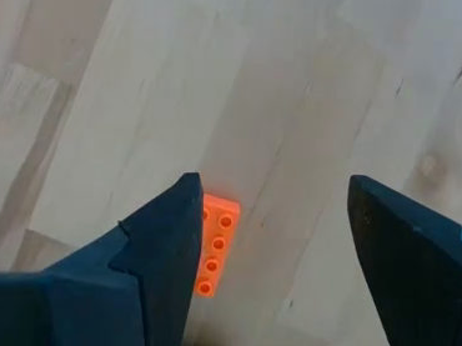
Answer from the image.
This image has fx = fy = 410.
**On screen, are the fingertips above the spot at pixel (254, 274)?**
yes

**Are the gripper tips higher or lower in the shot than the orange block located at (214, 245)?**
higher

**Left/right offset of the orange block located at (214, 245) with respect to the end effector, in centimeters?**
left by 2.6

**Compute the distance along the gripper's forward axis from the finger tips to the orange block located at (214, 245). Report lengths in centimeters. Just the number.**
13.2

